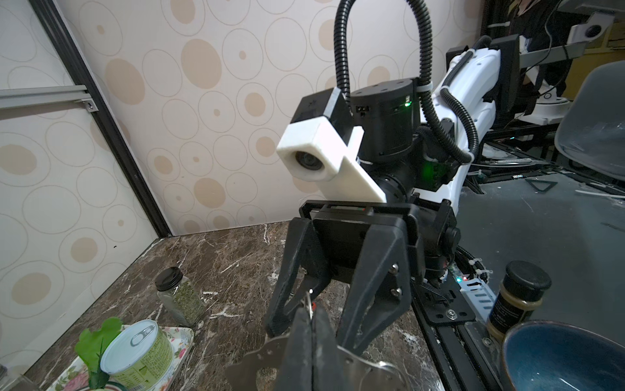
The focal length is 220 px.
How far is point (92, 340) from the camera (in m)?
0.32
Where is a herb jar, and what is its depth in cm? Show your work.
Location: (179, 296)
Opposite edges: (163, 270), (195, 322)
Apparent size = sqrt((195 - 163)^2 + (322 - 270)^2) = 61 px
Actual size ≈ 11.3 cm
Depth = focal length * actual size / apparent size = 220 * 11.3 / 61 = 40.8 cm
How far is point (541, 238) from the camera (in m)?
0.45
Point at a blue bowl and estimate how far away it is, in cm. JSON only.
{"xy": [554, 356], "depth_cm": 25.7}
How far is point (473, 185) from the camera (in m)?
0.62
